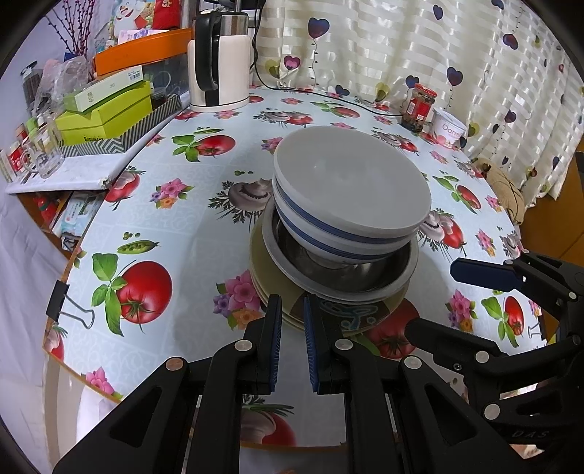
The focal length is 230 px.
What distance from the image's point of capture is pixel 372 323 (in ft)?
0.510

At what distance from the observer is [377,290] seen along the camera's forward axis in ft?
0.474

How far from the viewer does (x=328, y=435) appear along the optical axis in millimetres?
129

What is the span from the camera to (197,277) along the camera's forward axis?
0.199m

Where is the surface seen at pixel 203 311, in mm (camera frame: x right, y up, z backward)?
(-76, -58, -181)

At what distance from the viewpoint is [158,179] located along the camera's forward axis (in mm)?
270

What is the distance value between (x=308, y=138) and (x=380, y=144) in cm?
6.2

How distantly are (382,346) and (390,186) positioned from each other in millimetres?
139

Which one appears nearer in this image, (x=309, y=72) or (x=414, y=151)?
(x=414, y=151)

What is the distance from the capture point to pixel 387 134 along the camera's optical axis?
43.3cm

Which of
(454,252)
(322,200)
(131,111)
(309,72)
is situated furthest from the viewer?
(309,72)

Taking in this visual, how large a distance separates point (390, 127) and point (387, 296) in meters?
0.501

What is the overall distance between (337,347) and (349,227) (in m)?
0.059

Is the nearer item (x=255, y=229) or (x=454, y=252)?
(x=255, y=229)

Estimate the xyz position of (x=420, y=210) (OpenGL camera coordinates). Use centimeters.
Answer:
(8.0, 2.1, -12.1)

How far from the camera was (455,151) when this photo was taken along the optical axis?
1.573ft

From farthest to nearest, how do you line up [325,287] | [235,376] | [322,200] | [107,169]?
1. [107,169]
2. [325,287]
3. [322,200]
4. [235,376]

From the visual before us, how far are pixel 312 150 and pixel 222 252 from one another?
131mm

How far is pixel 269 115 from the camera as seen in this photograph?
0.411 m

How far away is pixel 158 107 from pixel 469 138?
0.953 meters

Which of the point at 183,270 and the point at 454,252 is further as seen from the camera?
the point at 454,252

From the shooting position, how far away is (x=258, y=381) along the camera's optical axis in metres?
0.066

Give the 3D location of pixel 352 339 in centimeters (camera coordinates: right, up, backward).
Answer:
(5.4, -8.3, -18.0)
